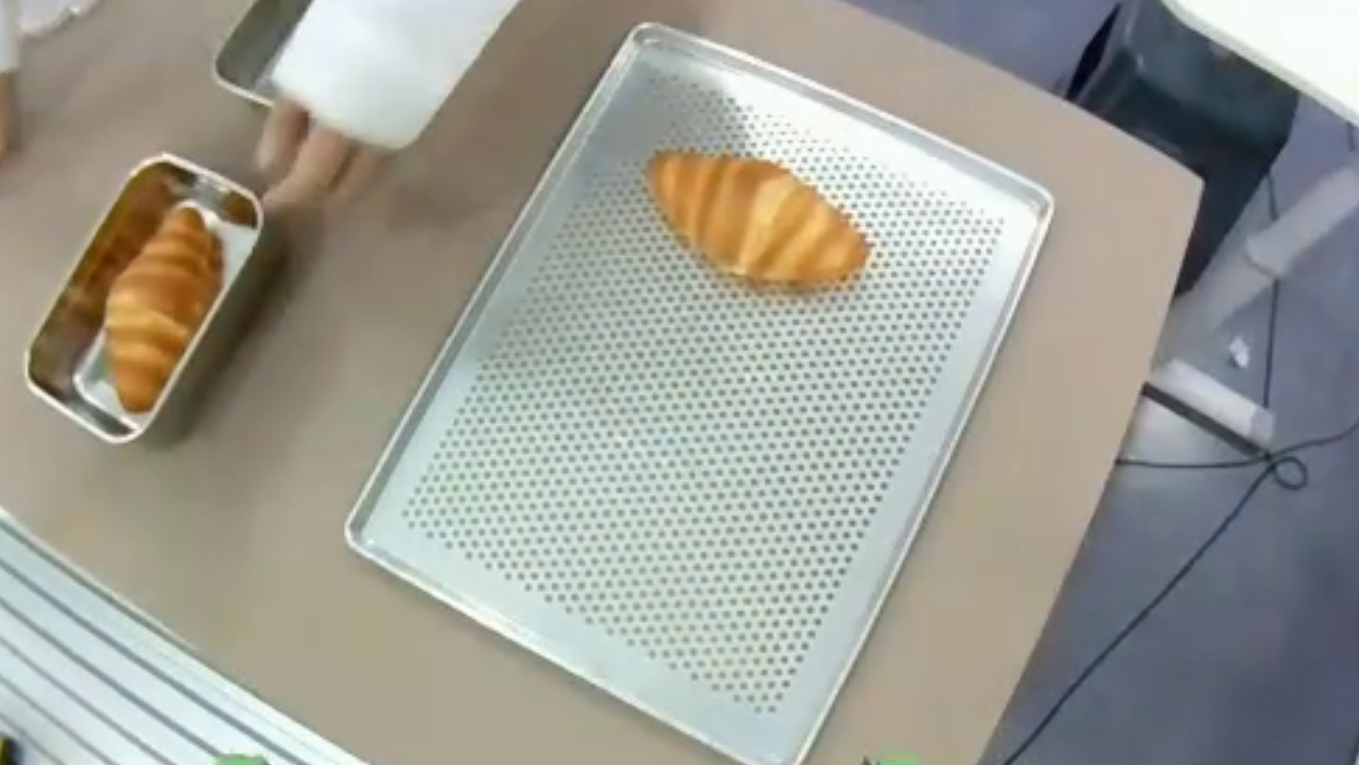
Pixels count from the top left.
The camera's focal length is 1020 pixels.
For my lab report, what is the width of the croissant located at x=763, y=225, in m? 0.068 m, roughly.
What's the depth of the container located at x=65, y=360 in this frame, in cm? Approximately 65.6 cm.
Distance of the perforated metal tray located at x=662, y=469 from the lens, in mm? Estimated at 606 mm.
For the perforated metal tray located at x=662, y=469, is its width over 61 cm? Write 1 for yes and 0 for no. 0
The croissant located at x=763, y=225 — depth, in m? The depth is 0.580 m.
